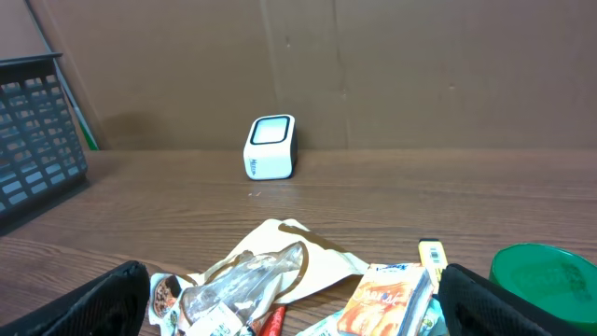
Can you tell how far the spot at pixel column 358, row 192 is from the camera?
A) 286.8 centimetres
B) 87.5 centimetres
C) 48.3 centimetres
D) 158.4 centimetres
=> C
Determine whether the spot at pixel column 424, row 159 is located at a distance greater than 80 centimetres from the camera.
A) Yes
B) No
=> B
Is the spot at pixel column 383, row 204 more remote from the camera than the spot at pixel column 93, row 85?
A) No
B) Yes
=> A
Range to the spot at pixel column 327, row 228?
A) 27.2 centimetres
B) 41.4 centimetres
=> B
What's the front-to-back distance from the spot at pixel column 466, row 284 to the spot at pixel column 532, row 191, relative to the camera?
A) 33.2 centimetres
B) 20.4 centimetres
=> A
